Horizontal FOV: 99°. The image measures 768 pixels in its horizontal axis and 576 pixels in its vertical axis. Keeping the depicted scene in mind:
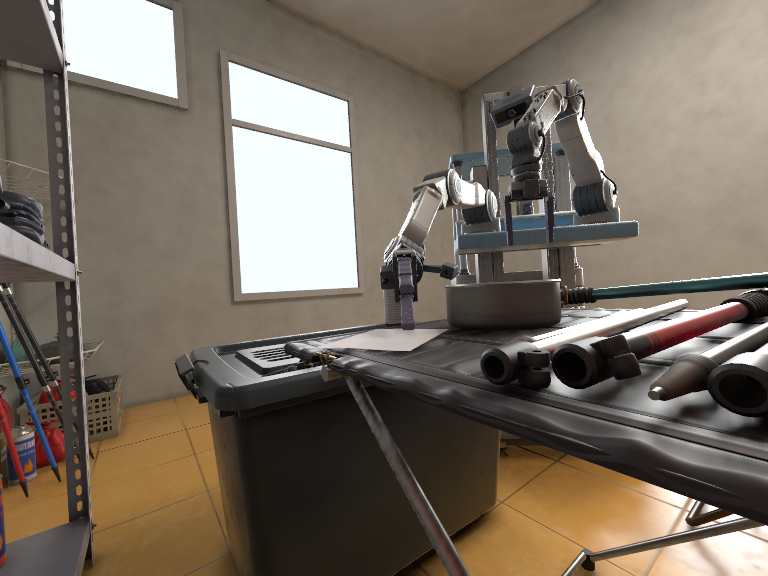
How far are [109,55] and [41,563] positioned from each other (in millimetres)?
2341

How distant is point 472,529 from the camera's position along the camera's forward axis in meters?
0.77

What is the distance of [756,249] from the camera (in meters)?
1.94

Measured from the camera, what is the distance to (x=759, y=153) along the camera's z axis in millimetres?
1912

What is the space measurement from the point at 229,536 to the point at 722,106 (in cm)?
322.9

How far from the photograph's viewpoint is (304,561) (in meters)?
0.52

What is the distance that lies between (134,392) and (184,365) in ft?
5.57

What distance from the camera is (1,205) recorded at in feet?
1.47

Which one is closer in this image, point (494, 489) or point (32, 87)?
point (494, 489)

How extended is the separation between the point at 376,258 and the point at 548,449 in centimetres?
202.4

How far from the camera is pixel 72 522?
727 mm

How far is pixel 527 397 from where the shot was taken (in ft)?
0.58

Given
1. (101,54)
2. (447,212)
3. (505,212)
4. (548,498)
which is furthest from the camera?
(447,212)

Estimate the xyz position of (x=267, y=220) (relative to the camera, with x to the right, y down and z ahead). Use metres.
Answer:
(-0.820, -0.475, 2.301)

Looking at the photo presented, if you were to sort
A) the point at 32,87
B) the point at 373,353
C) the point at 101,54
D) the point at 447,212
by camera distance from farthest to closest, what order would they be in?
the point at 447,212, the point at 101,54, the point at 32,87, the point at 373,353

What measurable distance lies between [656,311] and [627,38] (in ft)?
10.13

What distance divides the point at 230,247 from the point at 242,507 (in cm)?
192.4

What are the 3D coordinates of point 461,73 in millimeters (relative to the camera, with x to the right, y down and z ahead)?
(783, -2166, 3302)

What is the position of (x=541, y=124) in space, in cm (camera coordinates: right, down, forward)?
(37.6, -39.0, 78.0)

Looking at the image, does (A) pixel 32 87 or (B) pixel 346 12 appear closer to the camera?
(A) pixel 32 87

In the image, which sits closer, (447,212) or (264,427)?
(264,427)

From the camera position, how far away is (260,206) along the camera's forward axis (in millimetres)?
2276

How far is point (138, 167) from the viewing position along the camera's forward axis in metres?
1.88
